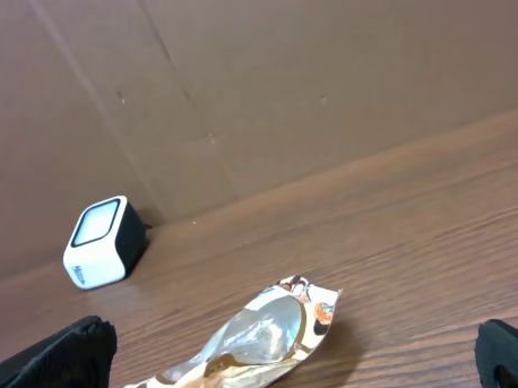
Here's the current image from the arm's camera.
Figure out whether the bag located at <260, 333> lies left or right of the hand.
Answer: left
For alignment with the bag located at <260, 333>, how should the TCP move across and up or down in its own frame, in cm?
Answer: left by 3.2cm, down by 13.3cm
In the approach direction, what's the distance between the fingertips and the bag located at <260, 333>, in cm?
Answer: 13.8cm
